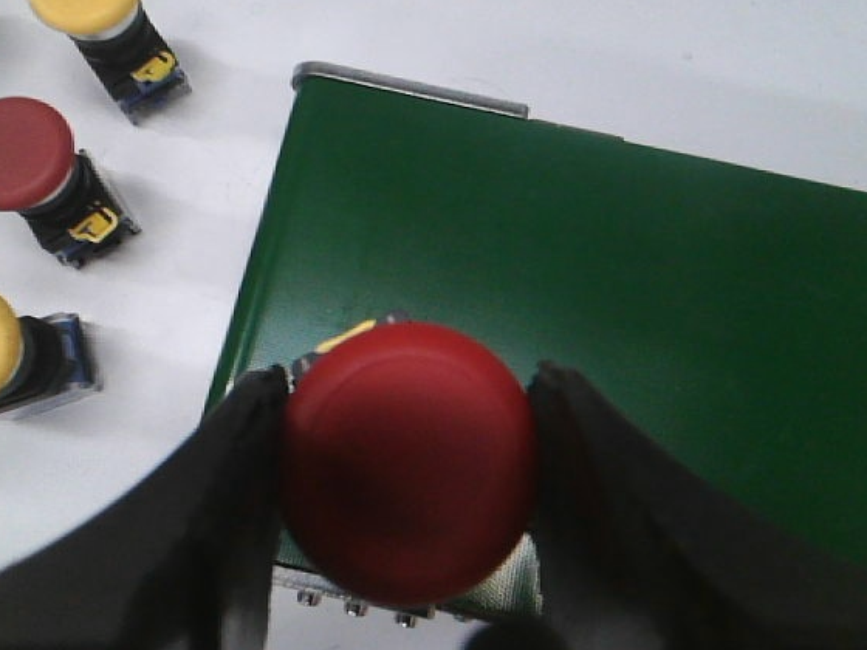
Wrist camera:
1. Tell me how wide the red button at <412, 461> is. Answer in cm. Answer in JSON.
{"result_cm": 4}
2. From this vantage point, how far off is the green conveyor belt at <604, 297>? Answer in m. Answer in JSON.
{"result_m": 0.24}
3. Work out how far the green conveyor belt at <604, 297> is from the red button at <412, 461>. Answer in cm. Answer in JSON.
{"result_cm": 15}
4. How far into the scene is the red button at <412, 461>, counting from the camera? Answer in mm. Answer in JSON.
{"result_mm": 107}
